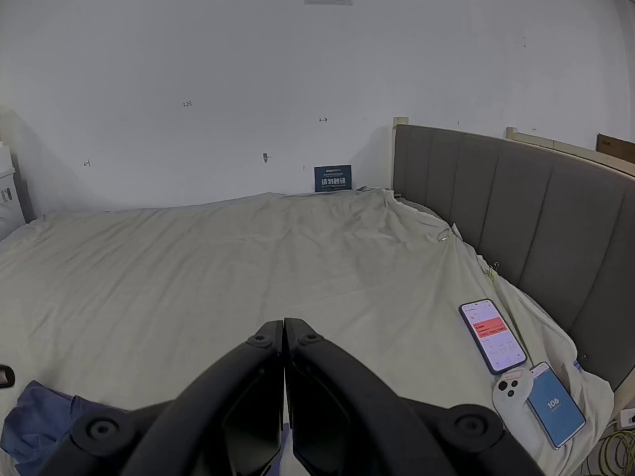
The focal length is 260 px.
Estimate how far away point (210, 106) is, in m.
1.074
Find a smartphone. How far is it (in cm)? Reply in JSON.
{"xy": [499, 346], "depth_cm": 30.0}
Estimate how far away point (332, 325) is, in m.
0.428
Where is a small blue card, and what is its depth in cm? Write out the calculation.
Position in the image: (331, 178)
Edges: (315, 179), (351, 177)
Size in the image = sqrt((351 - 315)**2 + (179 - 177)**2) = 36 px
Physical size ~ 17.5 cm
Depth = focal length * physical size / size in the image = 260 * 17.5 / 36 = 126.4 cm
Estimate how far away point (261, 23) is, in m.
0.956
